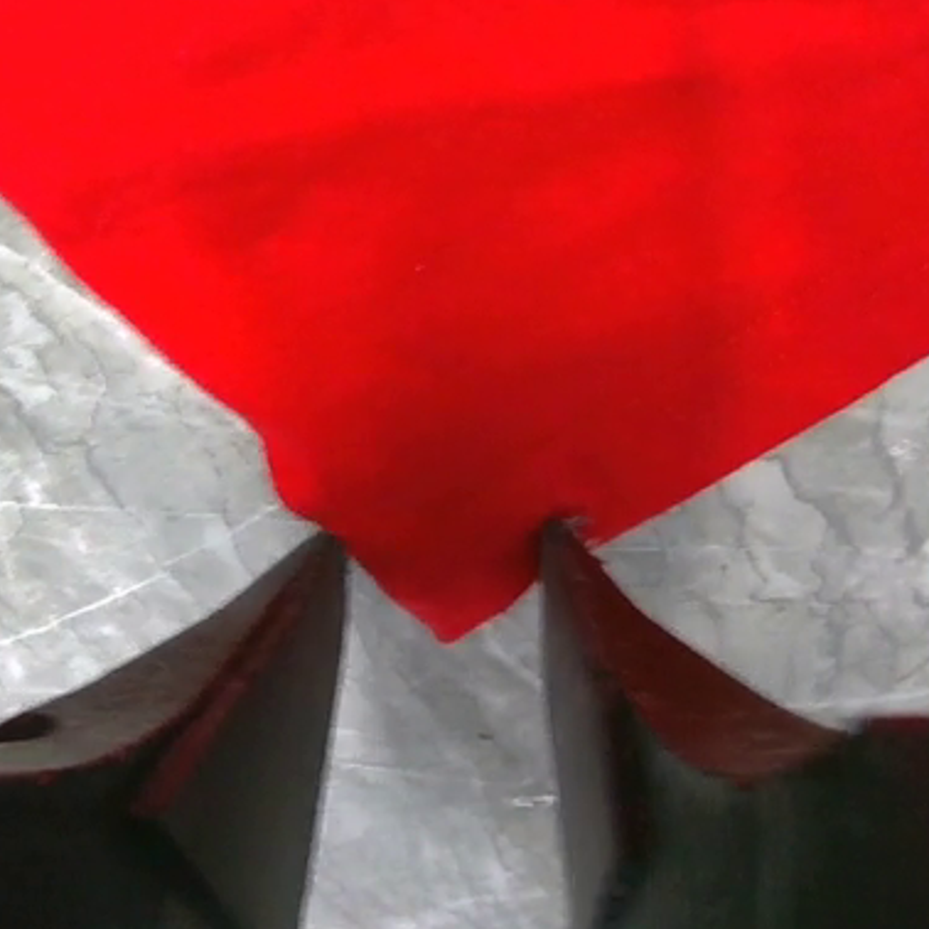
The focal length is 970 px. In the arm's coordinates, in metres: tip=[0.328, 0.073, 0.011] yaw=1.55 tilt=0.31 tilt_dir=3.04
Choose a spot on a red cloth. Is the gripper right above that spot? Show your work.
Red cloth: at (534, 173)
Where the gripper would land: (438, 547)
Gap right in the picture ≈ 0.013 m
Gap up in the picture ≈ 0.058 m
Picture right, in the arm's axes = (cos(yaw), sin(yaw)) = (cos(1.55), sin(1.55)) = (0.021, 1.000)
Picture up, in the arm's axes = (-sin(yaw), cos(yaw)) = (-1.000, 0.021)
Move = gap right × picture right + gap up × picture up = 0.013 × (0.021, 1.000) + 0.058 × (-1.000, 0.021) = (-0.058, 0.014) m
Goal = tip + move = (0.328, 0.073) + (-0.058, 0.014) = (0.270, 0.087) m
Length of the move = √((-0.058)² + 0.014²) = 0.060 m
Lined up (within 0.02 m)? 0.060 ≥ 0.02, so no
